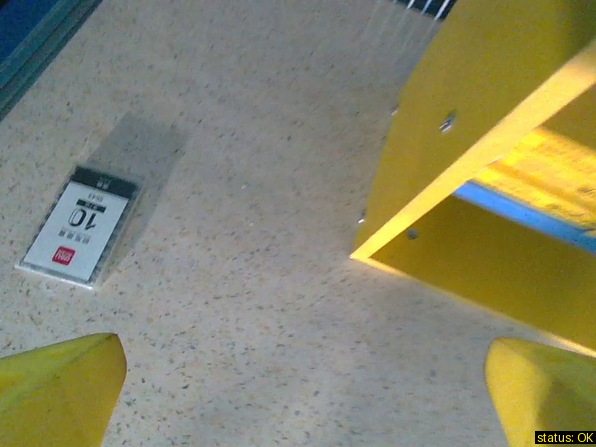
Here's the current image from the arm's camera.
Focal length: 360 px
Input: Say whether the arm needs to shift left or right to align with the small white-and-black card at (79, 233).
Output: left
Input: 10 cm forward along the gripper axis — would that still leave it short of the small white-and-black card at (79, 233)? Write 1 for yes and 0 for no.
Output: 1
